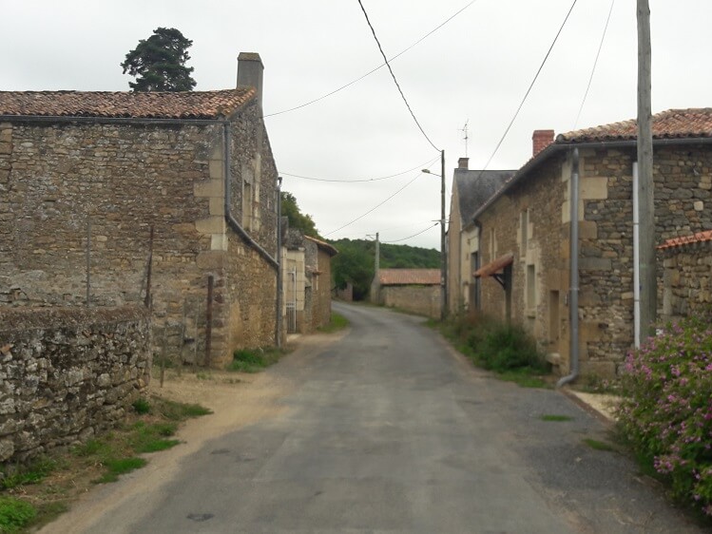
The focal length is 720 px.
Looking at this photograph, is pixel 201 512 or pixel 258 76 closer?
pixel 201 512

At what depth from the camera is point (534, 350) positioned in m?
14.8

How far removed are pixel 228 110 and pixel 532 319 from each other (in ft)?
25.8

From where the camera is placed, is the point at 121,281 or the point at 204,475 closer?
the point at 204,475

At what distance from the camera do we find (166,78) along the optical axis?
3362cm

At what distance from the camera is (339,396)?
1122 centimetres

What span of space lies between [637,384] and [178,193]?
9.94 metres

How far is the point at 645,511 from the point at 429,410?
4.79 meters

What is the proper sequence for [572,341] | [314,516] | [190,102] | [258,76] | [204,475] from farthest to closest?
[258,76]
[190,102]
[572,341]
[204,475]
[314,516]

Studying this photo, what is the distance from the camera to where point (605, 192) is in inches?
473

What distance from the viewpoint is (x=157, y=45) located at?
3389 cm

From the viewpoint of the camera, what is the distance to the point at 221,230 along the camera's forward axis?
1385cm

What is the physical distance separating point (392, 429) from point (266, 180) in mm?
11612

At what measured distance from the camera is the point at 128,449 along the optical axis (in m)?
7.22

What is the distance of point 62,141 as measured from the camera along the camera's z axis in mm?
13880

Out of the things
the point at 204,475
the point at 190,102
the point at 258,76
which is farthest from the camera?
the point at 258,76

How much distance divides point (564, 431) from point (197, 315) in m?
7.79

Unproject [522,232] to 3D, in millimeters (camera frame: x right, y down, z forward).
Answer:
(3977, -829, 16966)

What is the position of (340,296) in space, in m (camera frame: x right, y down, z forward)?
(-1.34, 2.68, 64.23)

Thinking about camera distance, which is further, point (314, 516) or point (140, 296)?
point (140, 296)

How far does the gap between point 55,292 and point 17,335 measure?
8640mm

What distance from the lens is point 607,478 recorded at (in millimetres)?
6253

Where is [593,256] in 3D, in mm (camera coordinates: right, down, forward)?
(4050, -186, 12053)
